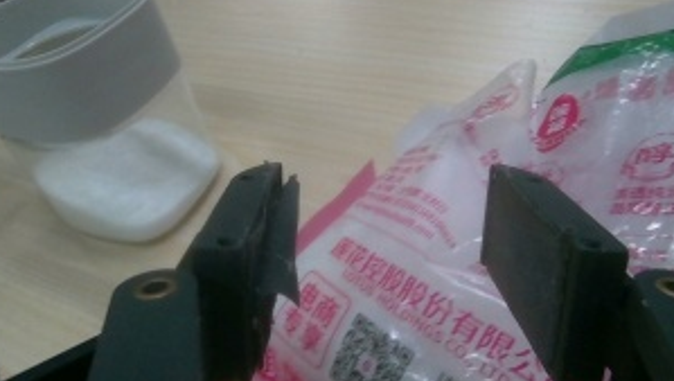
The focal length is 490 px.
(1) Compare the point at (x=564, y=77) with the bag located at (x=438, y=249): which one is closer to the camera?
Solution: That would be the bag located at (x=438, y=249).
(2) Compare the point at (x=267, y=12) with the point at (x=668, y=176): which one is closer to the camera?
Solution: That would be the point at (x=668, y=176).
(3) Compare the point at (x=50, y=348) with the point at (x=314, y=111): which one is closer to the camera?
Solution: That would be the point at (x=50, y=348).
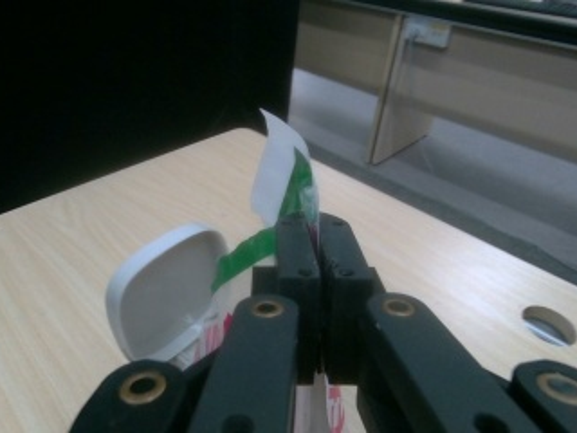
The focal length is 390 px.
(4) Compare the open lid located at (x=164, y=302) with the point at (x=406, y=168): which one is closer to the camera?
Solution: That would be the open lid located at (x=164, y=302).
(5) Compare the point at (x=345, y=101) with the point at (x=446, y=226): which one is closer to the camera?
Solution: That would be the point at (x=446, y=226).
(6) Compare the point at (x=69, y=208) with the point at (x=487, y=116): which one is closer to the camera?
Solution: That would be the point at (x=69, y=208).
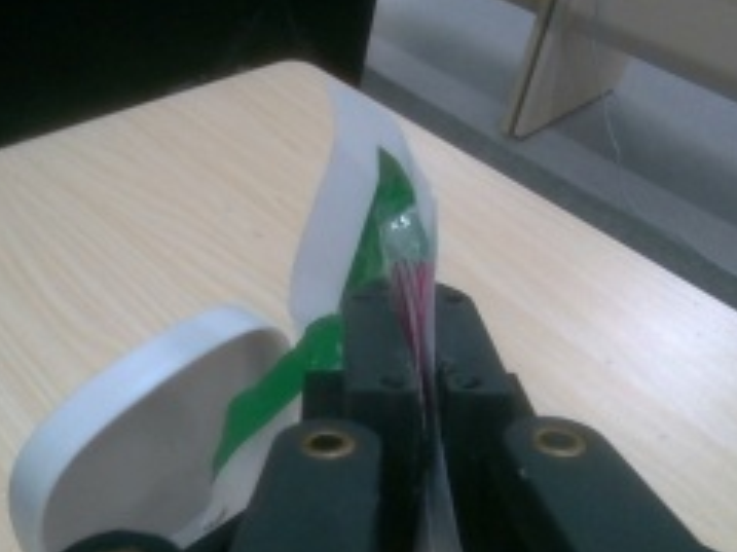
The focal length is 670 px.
(7) Compare the point at (x=624, y=501) with the point at (x=541, y=143): which one is closer to the camera?
Solution: That would be the point at (x=624, y=501).
(8) Compare the point at (x=439, y=124) with the point at (x=300, y=35): which one is closer to the camera?
Solution: That would be the point at (x=300, y=35).
(9) Compare the point at (x=550, y=350) with the point at (x=371, y=60): which one is closer to the camera?
Solution: That would be the point at (x=550, y=350).
